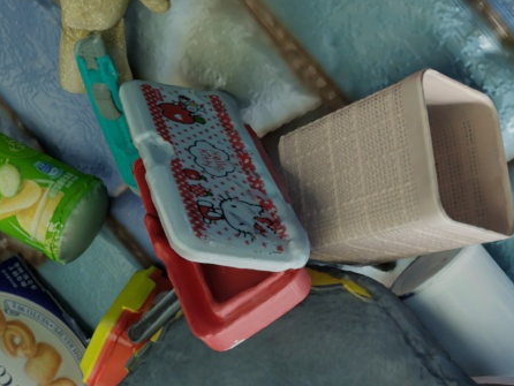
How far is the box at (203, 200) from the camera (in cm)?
63.8
